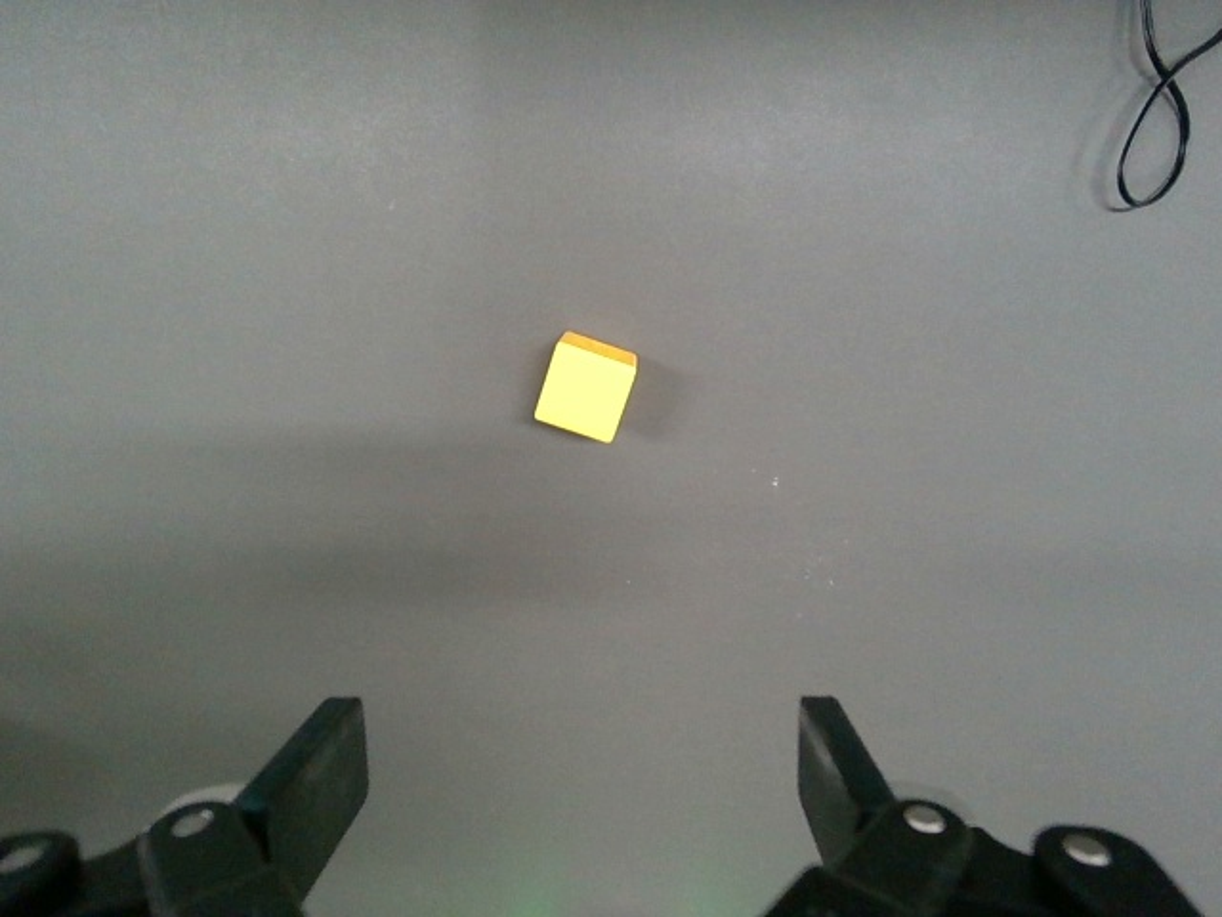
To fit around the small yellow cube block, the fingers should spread 49mm.
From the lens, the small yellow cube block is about 444mm away.
